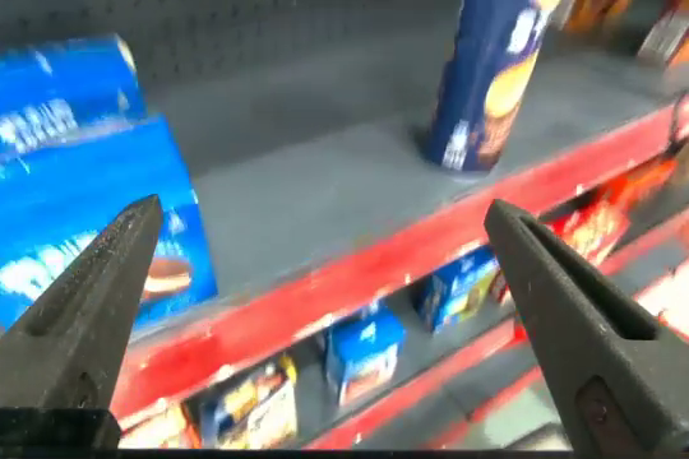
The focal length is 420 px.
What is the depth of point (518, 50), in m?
0.256
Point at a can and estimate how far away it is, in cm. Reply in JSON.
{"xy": [502, 24], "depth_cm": 24.8}
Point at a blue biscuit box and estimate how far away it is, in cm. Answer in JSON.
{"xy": [33, 203], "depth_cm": 19.7}
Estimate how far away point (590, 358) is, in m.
0.082
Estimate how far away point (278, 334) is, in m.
0.271
